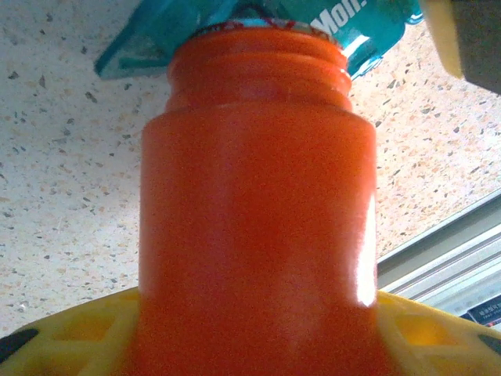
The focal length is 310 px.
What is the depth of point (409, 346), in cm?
5.7
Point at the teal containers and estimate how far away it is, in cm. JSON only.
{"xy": [344, 31], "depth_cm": 8.4}
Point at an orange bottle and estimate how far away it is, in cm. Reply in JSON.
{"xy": [258, 204], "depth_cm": 5.4}
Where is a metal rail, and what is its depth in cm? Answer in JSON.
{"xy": [446, 251], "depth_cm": 21.9}
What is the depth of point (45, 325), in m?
0.064
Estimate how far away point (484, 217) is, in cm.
21.4
